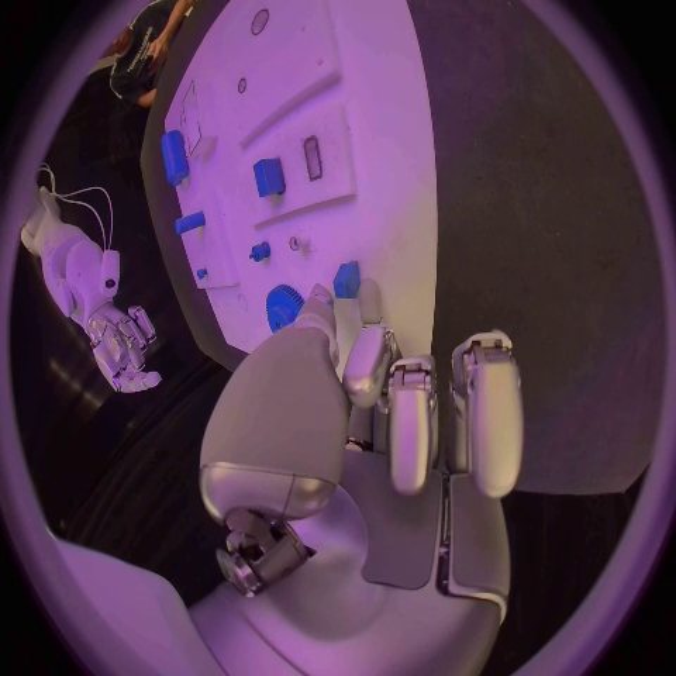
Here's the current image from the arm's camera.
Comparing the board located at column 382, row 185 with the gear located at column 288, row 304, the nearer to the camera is the board.
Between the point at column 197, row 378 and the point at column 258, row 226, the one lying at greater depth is the point at column 197, row 378.
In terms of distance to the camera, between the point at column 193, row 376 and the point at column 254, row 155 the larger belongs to the point at column 193, row 376.
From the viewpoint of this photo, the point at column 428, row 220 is one hundred two millimetres away.
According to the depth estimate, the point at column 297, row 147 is one hundred ten millimetres from the camera.
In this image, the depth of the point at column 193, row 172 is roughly one hundred eighty-three millimetres.
